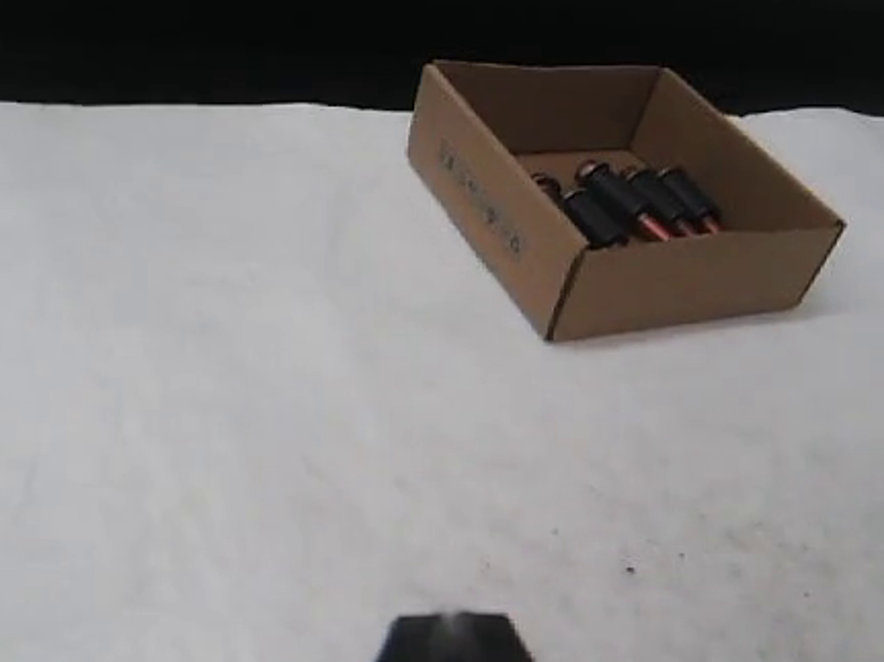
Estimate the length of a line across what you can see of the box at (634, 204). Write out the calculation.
Real span ≈ 18.1 cm
Opposite edges: (438, 200), (832, 209)
Span in the image = sqrt((832 - 438)^2 + (209 - 200)^2) = 394 px
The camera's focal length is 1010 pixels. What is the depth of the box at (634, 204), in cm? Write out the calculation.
Depth = focal length * real span / span in the image = 1010 * 18.1 / 394 = 46.4 cm
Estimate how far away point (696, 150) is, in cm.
53.4
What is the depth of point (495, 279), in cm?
44.5
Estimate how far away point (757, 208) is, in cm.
50.1
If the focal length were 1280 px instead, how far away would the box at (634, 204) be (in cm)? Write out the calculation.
Depth = focal length * real span / span in the image = 1280 * 18.1 / 394 = 58.8 cm
